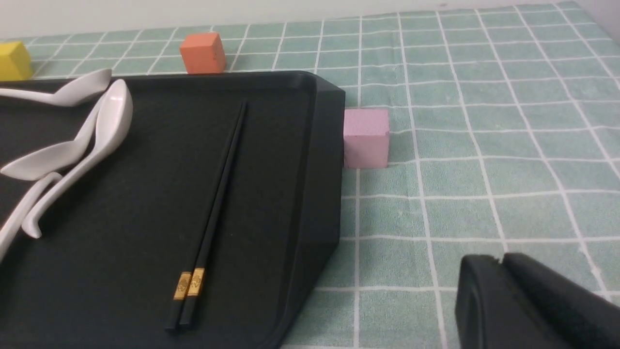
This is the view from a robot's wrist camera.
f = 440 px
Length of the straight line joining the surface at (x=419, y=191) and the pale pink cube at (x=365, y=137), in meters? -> That's roughly 0.056 m.
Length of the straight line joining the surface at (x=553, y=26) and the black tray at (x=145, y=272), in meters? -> That's roughly 0.483 m.
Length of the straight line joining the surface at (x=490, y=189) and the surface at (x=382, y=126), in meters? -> That's roughly 0.092 m.
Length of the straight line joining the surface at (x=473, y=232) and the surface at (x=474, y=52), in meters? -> That's roughly 0.251 m.
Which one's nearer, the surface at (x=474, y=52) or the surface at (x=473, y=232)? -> The surface at (x=473, y=232) is nearer.
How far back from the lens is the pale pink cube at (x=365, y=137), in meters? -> Roughly 0.331 m from the viewpoint.
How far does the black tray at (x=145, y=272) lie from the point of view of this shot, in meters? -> The camera is 0.295 m from the black tray at (x=145, y=272).
